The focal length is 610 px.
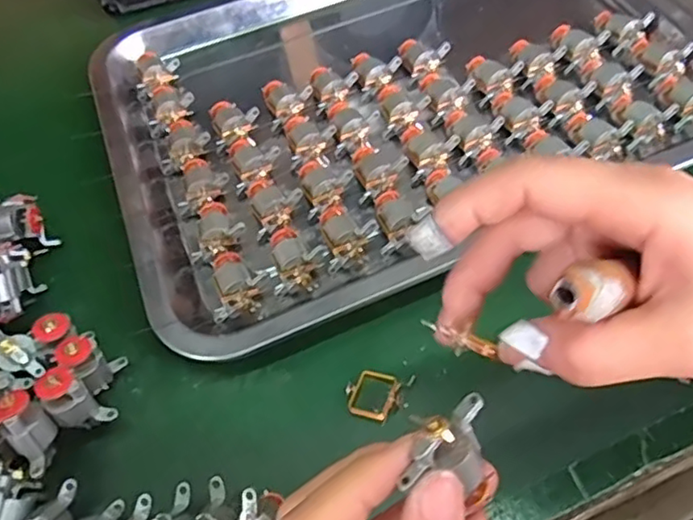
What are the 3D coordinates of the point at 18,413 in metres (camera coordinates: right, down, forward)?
(-0.128, 0.059, 0.251)

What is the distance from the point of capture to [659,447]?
24.8 centimetres

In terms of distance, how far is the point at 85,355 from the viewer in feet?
0.88

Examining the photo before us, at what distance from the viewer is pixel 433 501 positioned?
17.2 centimetres

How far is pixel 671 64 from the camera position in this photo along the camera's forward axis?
344mm

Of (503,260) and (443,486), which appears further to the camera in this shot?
(503,260)

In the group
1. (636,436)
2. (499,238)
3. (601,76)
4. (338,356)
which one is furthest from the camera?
(601,76)

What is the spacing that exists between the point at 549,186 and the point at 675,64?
0.771ft

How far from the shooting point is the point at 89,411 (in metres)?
0.27

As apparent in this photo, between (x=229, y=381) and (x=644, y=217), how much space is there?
0.20 meters

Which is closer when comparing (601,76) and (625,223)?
(625,223)

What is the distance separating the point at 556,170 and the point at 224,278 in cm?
18.0

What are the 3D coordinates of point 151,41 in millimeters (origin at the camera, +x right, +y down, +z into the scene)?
(-129, -145, 407)

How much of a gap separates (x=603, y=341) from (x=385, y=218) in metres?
0.15

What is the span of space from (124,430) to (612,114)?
11.87 inches

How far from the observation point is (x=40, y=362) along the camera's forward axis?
0.28 metres

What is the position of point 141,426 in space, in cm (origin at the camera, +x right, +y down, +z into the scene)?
(-9.0, 7.3, 28.0)

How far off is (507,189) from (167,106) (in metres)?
0.26

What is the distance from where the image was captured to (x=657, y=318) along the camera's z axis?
0.554 ft

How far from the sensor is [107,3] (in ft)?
1.44

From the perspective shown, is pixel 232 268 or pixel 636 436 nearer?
pixel 636 436

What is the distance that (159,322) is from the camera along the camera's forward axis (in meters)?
0.29

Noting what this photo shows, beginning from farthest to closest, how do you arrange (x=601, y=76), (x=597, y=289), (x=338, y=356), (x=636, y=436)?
(x=601, y=76) → (x=338, y=356) → (x=636, y=436) → (x=597, y=289)
